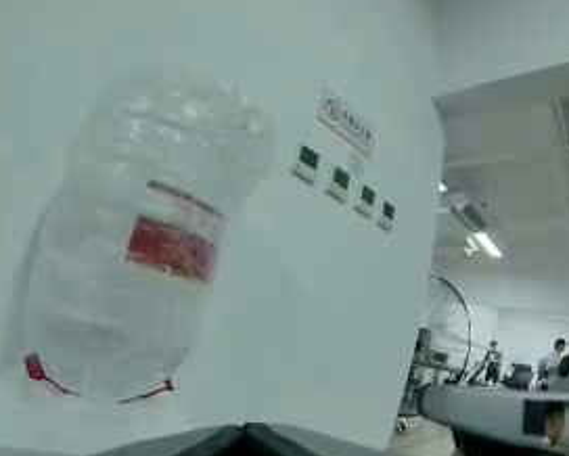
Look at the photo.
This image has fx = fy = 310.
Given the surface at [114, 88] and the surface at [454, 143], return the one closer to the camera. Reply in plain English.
Depth-wise, of the surface at [114, 88] and the surface at [454, 143], the nearer is the surface at [114, 88].
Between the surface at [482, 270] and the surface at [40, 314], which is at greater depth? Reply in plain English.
Measured from the camera, the farther of the surface at [482, 270] and the surface at [40, 314] is the surface at [482, 270].
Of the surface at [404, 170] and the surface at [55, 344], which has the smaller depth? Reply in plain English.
Between the surface at [404, 170] and the surface at [55, 344], the one that comes first in depth is the surface at [55, 344].
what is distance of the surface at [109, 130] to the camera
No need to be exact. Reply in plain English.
From the lens, the surface at [109, 130] is about 35 cm away.
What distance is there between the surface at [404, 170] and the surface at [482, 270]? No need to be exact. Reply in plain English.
Measured in 3D, the distance from the surface at [404, 170] to the surface at [482, 270] is 508 cm.
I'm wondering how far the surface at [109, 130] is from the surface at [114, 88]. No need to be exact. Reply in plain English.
The straight-line distance between the surface at [114, 88] and the surface at [109, 130] is 8 cm.
